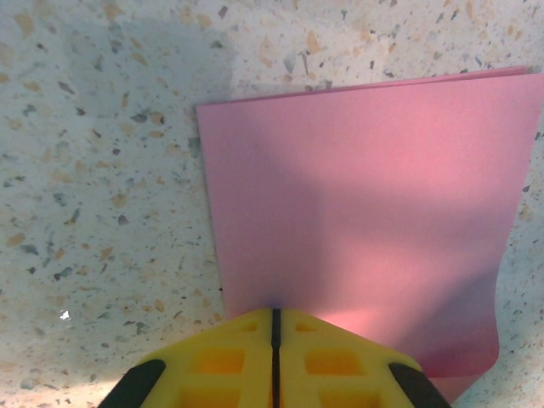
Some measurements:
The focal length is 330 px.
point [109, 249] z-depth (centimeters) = 7.3
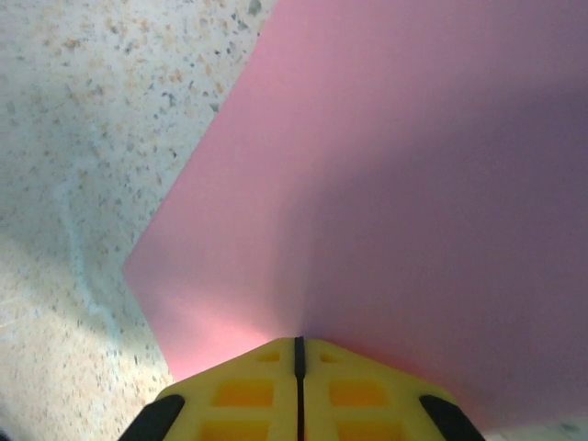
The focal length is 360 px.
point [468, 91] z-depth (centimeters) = 6.2
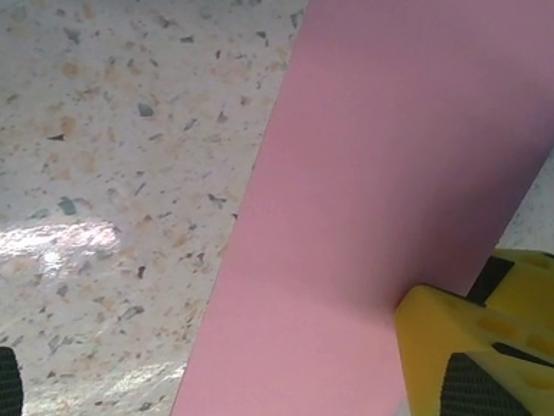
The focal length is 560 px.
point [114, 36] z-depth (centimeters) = 10.6
